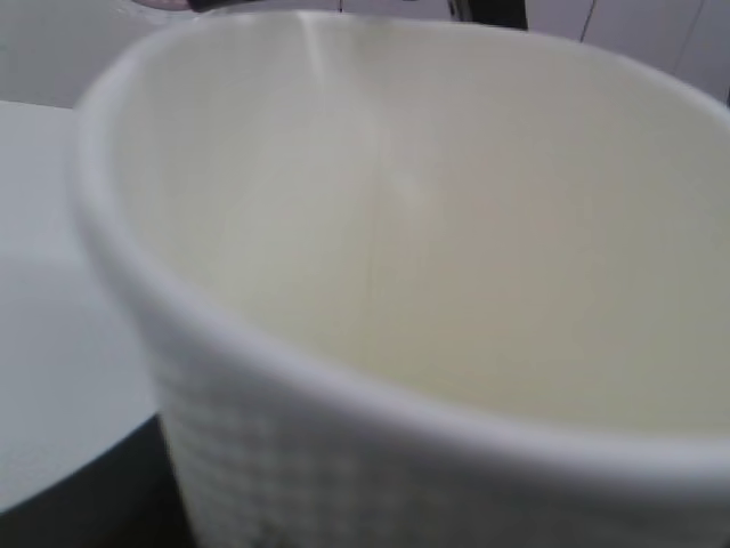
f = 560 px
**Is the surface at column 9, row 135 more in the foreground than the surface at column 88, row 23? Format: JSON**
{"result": true}

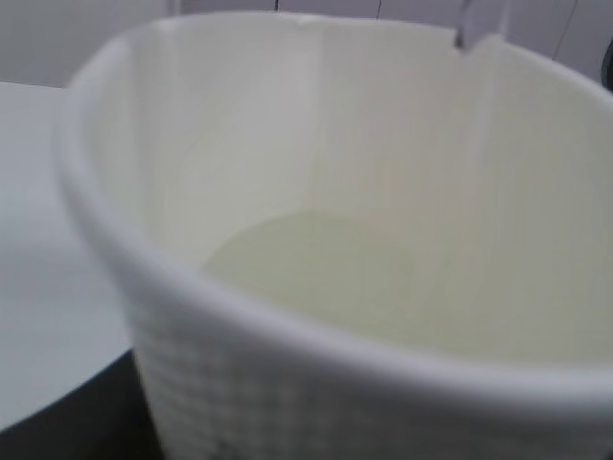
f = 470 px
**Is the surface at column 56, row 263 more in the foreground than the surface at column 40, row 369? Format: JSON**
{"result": false}

